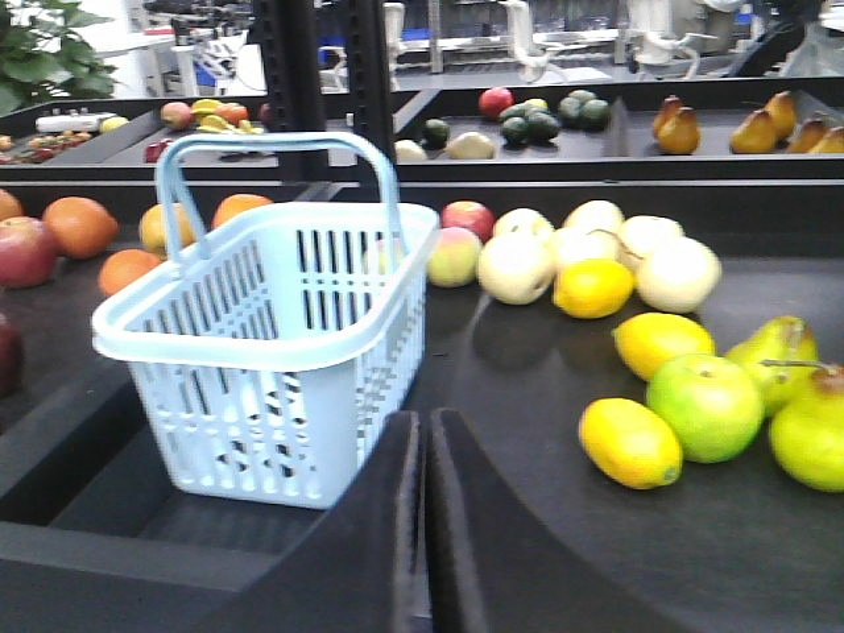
Would the basket at (x=285, y=425) be on the right or left hand side of a person facing the camera head-on?
right
Cropping away the half of the image without the lemon at (x=625, y=438), which half would be kept, right or left?
right
Would moving the gripper left in the camera's view bring it closer to the lemon at (x=625, y=438)?
no
If the camera turned away from the basket at (x=285, y=425) by mistake, from which edge of the view would the basket at (x=285, y=425) leave, left or right?
left
